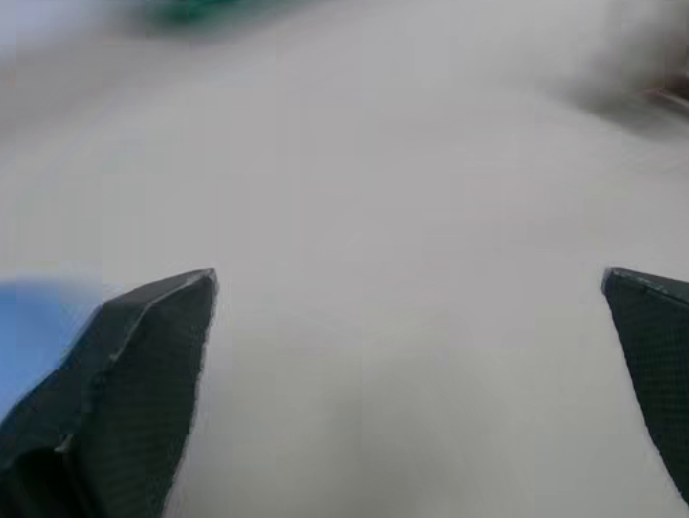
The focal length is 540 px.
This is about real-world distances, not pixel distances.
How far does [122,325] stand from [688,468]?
0.081 m

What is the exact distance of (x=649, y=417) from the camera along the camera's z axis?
84 mm

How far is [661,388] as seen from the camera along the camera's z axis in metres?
0.081

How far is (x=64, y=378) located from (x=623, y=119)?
0.848ft

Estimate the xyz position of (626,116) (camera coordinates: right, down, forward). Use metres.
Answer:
(0.135, -0.068, 0.246)

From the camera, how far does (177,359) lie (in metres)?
0.083

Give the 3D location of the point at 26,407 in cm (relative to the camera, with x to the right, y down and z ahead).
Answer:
(-3.6, 1.7, 6.2)

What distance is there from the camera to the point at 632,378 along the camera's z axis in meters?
0.089

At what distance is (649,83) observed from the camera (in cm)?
25.8

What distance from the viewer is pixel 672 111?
24.5cm

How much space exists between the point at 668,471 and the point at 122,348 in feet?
0.262

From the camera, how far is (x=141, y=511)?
0.227 ft

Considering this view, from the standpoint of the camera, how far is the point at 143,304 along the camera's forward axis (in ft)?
0.251

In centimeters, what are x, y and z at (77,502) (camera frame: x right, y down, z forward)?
(-3.0, 2.7, 6.0)

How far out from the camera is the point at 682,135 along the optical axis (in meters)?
0.233
